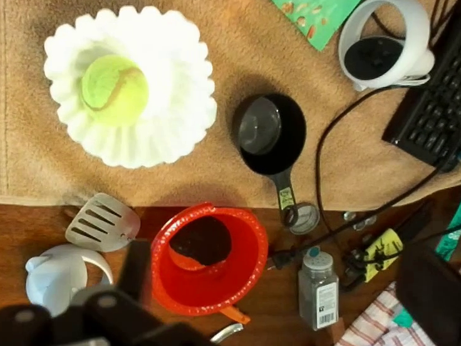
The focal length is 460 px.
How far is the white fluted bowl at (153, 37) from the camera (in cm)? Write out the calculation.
True size ≈ 14.6 cm
Edge pixels: (52, 98), (210, 76)
Apparent size = sqrt((210 - 52)^2 + (98 - 76)^2) = 160 px
Depth = focal length * true size / apparent size = 460 * 14.6 / 160 = 42.0 cm
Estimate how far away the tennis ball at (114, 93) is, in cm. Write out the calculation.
True size ≈ 6.5 cm
Edge pixels: (112, 54), (117, 125)
Apparent size = sqrt((117 - 112)^2 + (125 - 54)^2) = 71 px
Depth = focal length * true size / apparent size = 460 * 6.5 / 71 = 42.1 cm
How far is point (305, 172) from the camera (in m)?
0.58
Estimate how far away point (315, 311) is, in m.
0.63
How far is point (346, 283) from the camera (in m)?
0.68
